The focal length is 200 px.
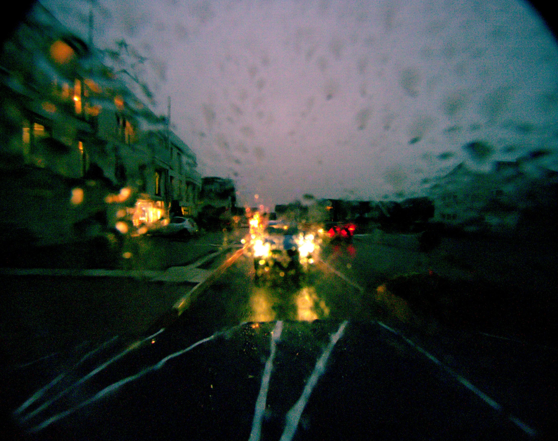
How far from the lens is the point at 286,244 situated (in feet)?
19.6

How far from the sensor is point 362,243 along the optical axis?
46.2 ft

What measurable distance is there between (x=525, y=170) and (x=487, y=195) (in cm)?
613

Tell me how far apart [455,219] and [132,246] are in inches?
1467

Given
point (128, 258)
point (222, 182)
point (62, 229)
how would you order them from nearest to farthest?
1. point (128, 258)
2. point (62, 229)
3. point (222, 182)

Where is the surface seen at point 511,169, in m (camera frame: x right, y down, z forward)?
(27.80, -6.34, 23.58)

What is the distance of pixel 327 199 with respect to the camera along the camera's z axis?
70974 mm

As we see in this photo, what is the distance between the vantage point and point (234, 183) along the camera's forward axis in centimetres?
4676

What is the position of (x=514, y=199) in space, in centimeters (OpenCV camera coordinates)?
(2591, -254, 2163)

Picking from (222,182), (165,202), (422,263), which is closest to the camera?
(422,263)

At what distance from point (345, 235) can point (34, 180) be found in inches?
572

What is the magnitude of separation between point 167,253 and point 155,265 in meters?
2.31

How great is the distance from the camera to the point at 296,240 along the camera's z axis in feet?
22.2

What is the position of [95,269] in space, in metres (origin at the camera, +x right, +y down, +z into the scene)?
(-5.59, 1.41, 5.94)

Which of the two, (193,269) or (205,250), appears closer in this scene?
(193,269)

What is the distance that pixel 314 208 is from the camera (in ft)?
245

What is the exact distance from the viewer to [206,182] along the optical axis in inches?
1699

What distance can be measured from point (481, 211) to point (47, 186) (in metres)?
38.3

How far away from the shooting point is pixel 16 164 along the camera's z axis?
25.5ft

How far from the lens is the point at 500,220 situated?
23079 mm

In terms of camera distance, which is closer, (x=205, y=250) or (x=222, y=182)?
(x=205, y=250)

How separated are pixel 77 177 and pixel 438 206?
40.2 m

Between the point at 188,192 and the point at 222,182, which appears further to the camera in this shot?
the point at 222,182
